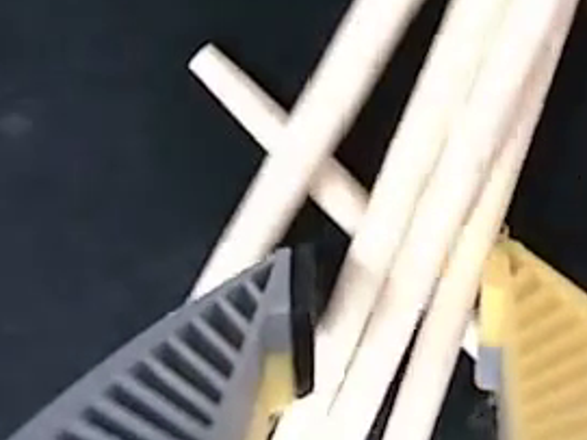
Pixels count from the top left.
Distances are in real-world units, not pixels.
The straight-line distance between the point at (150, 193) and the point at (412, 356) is 40 millimeters.
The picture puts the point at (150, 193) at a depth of 131 millimeters.
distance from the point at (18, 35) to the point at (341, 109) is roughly 42 millimeters
